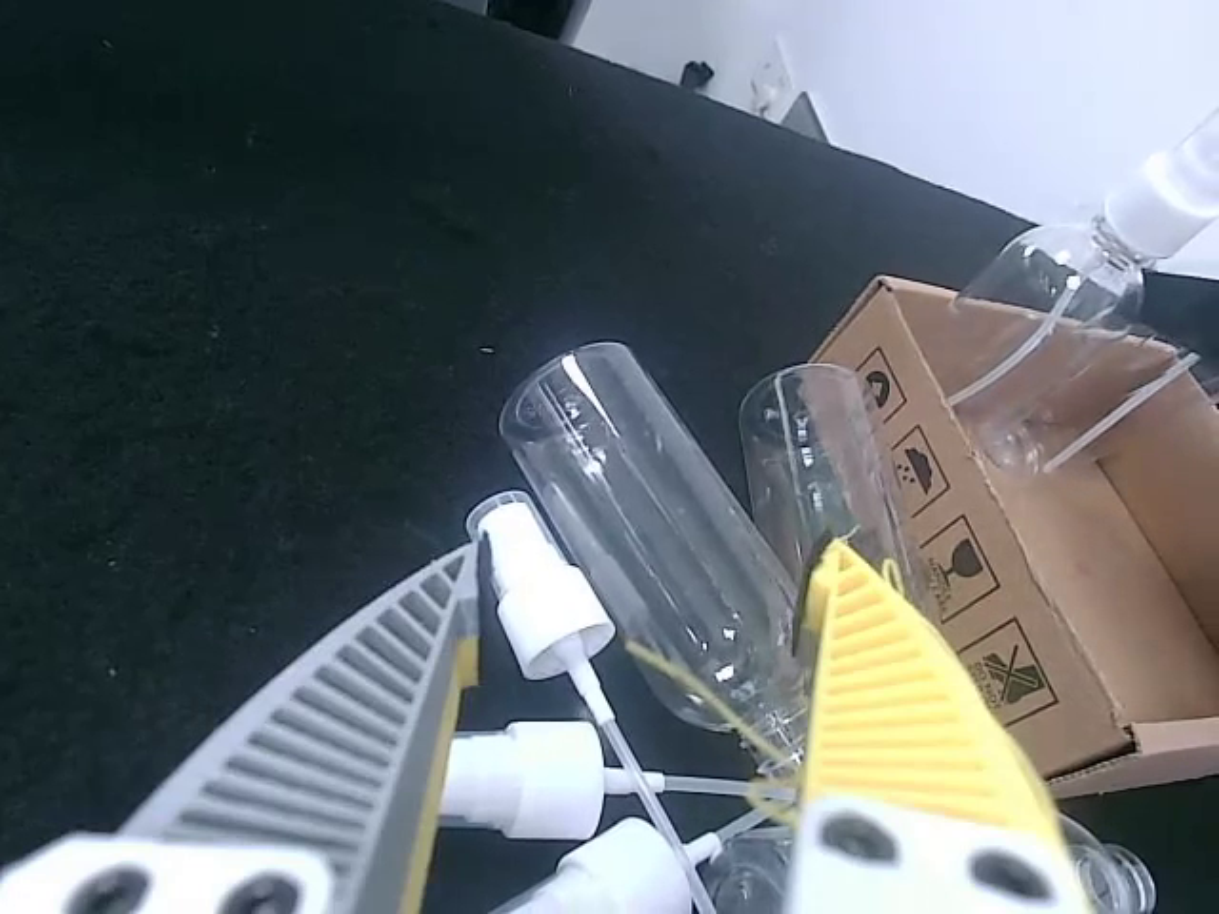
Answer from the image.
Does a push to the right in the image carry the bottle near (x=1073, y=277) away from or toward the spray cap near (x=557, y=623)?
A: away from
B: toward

A

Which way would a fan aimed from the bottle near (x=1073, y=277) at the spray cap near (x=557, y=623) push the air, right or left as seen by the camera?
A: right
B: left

B

